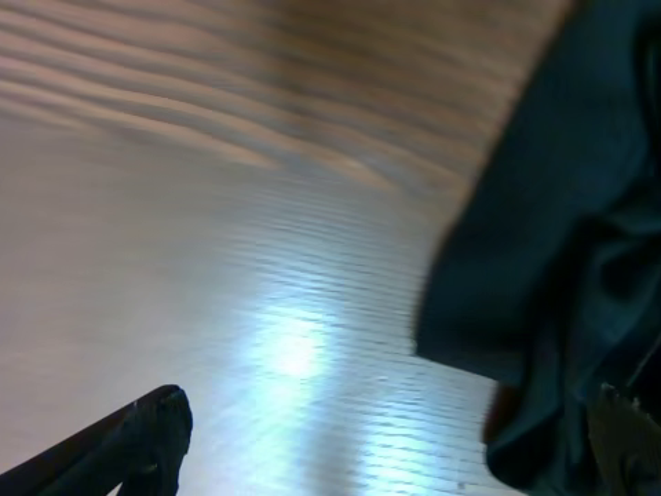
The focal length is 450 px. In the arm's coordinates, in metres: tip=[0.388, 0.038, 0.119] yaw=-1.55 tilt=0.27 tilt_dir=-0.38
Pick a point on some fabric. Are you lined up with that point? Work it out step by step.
Fabric: pixel (631, 267)
Going straight down, the gripper lands at: (362, 260)
Error right in the image ≈ 0.139 m
Error up in the image ≈ -0.004 m
Image right, in the arm's axes = (cos(yaw), sin(yaw)) = (cos(-1.55), sin(-1.55)) = (0.021, -1.000)
Image up, in the arm's axes = (-sin(yaw), cos(yaw)) = (1.000, 0.021)
Move = error right × image right + error up × image up = 0.139 × (0.021, -1.000) + (-0.004) × (1.000, 0.021) = (-0.001, -0.139) m
Target = tip + move = (0.388, 0.038) + (-0.001, -0.139) = (0.387, -0.101) m
Distance to move = √((-0.001)² + (-0.139)²) = 0.139 m
Lined up (within 0.02 m)? 0.139 ≥ 0.02, so no
